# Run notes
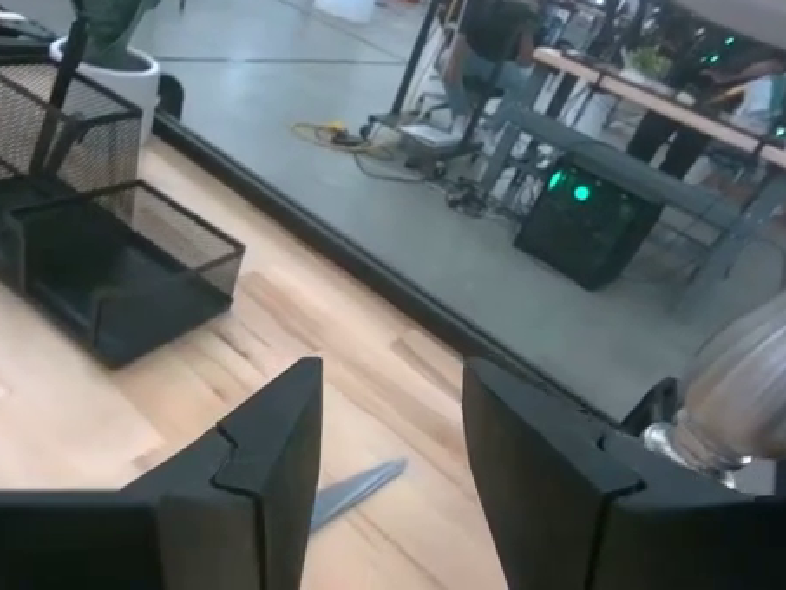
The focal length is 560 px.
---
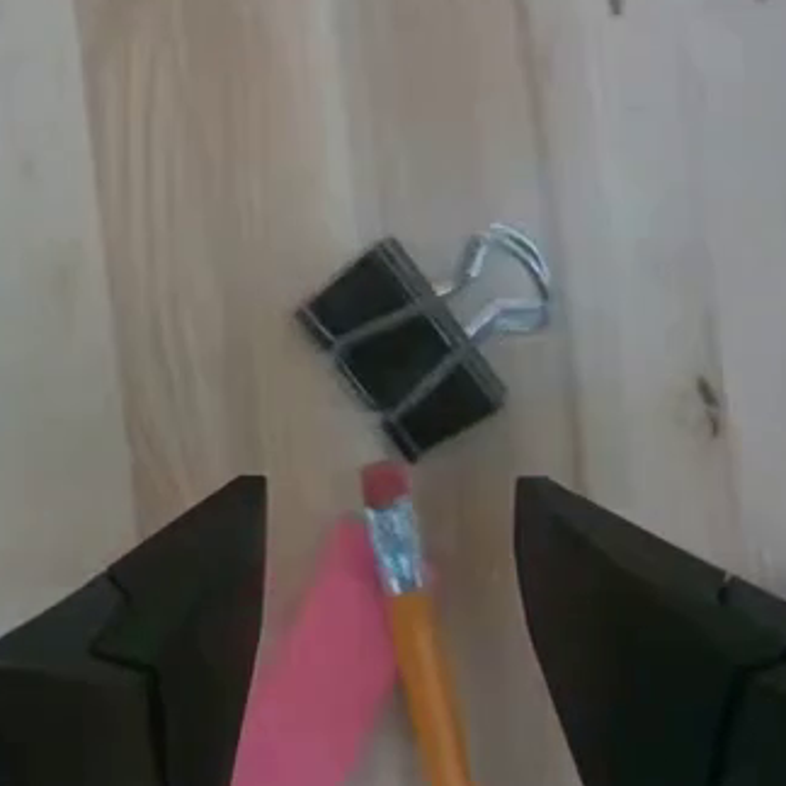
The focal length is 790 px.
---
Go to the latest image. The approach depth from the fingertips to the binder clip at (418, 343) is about twenty-two millimetres.
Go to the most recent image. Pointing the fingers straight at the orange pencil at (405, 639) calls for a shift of four millimetres right and thirty-two millimetres down.
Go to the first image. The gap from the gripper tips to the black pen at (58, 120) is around three hundred thirty millimetres.
